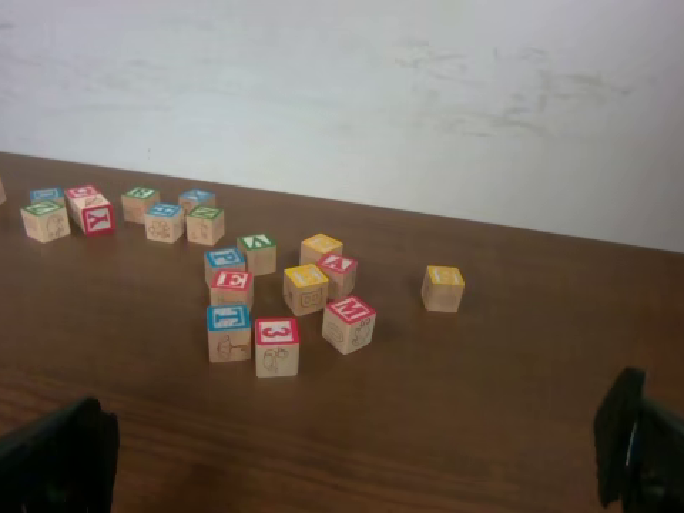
Q: Is point (171, 218) or is point (73, 375) the farther one from the camera?
A: Looking at point (171, 218) and point (73, 375), the one further back is point (171, 218).
Q: Find which of point (525, 225) and point (287, 381) lies farther from the camera.
A: Comparing how far point (525, 225) and point (287, 381) are from the camera, the farther is point (525, 225).
Q: Estimate depth: point (567, 146).
A: Point (567, 146) appears at a camera distance of 56.0 cm.
Q: Point (567, 146) is how far from point (378, 423)?
A: The straight-line distance between point (378, 423) and point (567, 146) is 43.0 cm.
Q: Depth reading at point (469, 386)?
A: Point (469, 386) appears at a camera distance of 34.9 cm.
Q: From the camera, how far is point (378, 423)?
A: In this image, the depth of point (378, 423) is roughly 30.8 cm.
